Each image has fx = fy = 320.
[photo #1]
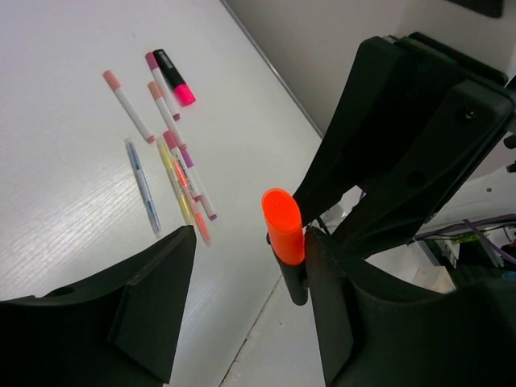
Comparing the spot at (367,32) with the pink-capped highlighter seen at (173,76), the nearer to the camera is the pink-capped highlighter seen at (173,76).
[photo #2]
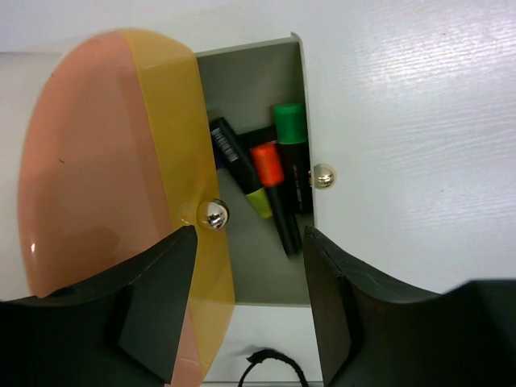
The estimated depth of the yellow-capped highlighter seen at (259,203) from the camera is 0.298 m.
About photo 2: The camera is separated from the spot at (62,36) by 0.328 m.
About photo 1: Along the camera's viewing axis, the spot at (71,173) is 0.401 m out.
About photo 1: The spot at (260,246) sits 0.567 m from the camera.
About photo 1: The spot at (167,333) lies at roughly 0.110 m from the camera.
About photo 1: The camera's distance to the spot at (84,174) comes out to 0.410 m.
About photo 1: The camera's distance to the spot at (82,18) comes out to 0.475 m.
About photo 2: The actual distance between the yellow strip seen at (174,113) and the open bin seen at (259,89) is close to 0.102 m.
